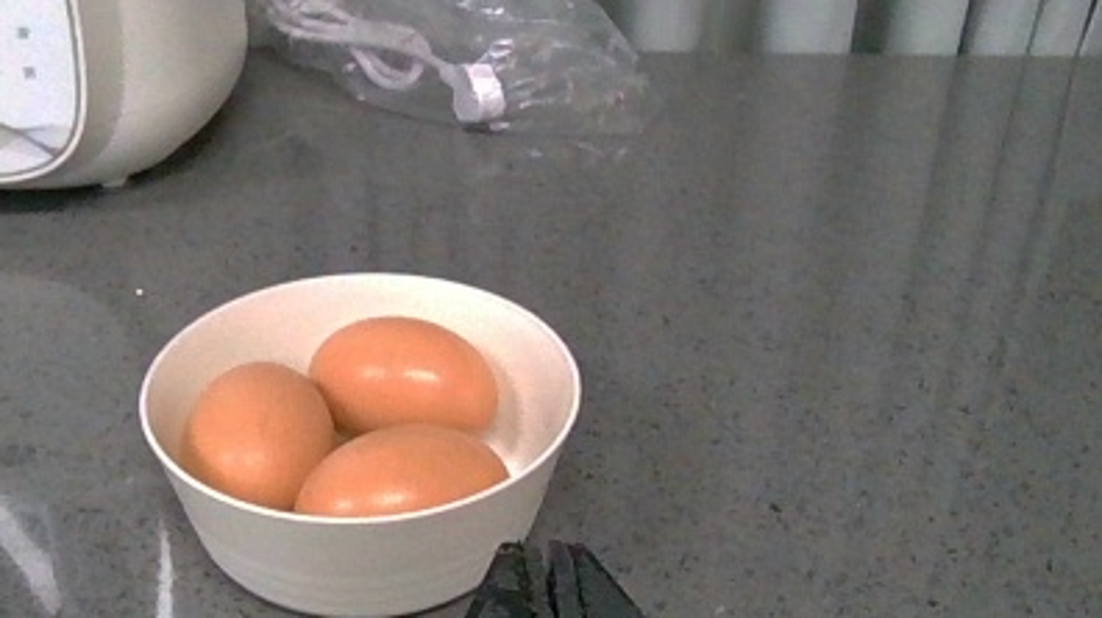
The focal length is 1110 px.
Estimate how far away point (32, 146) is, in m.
0.473
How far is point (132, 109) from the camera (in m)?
0.489
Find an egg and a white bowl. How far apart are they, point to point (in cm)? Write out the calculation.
Egg: at (413, 466), depth ≈ 27.7 cm
White bowl: at (315, 563), depth ≈ 26.5 cm
Gap in the image plane ≈ 3.2 cm
Depth gap = 27.7 - 26.5 = 1.2 cm
Straight-line distance = √(gap in the image plane² + depth gap²) = √(3.2² + 1.2²) = 3.4 cm
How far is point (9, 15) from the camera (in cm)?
44.5
